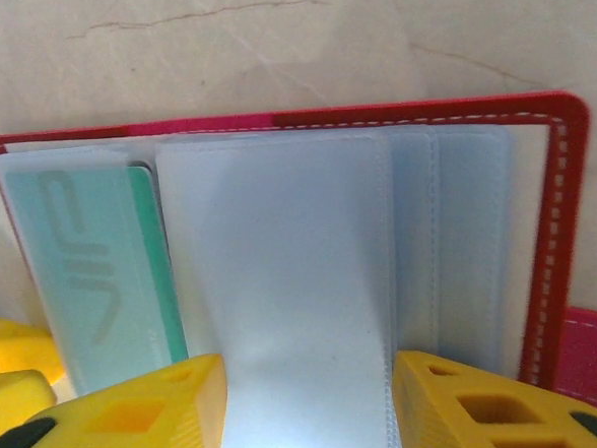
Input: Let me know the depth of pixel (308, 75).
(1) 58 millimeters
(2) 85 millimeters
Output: (2) 85 millimeters
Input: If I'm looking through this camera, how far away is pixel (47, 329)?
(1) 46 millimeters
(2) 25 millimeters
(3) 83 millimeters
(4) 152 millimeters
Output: (4) 152 millimeters
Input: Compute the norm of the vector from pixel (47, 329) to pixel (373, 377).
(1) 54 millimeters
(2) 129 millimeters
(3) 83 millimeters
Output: (2) 129 millimeters
